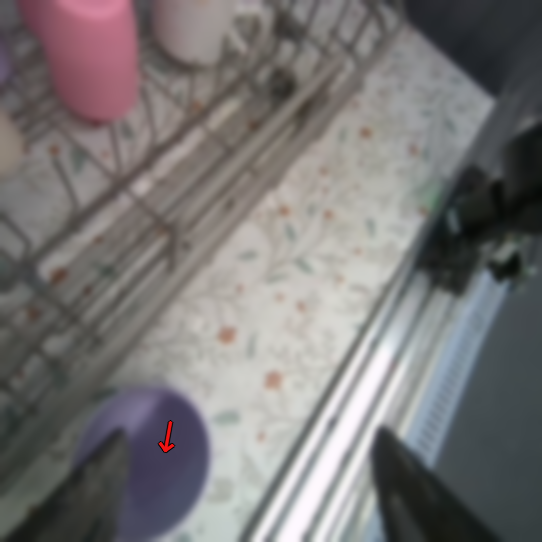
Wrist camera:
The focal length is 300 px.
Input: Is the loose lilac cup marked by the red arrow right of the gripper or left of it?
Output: left
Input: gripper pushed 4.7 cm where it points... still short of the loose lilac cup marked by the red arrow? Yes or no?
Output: yes
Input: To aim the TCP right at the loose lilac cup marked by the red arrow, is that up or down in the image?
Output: down
